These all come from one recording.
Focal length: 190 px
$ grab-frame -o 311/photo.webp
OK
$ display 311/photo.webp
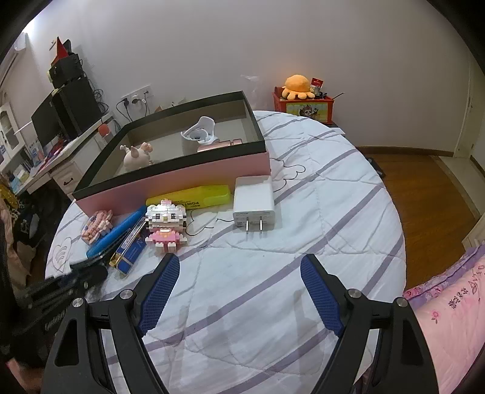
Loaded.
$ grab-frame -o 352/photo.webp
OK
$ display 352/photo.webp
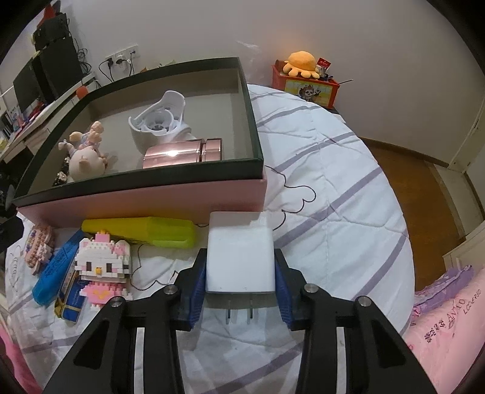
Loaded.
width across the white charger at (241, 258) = 3.8cm
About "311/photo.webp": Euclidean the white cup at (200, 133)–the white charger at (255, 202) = 14.6cm
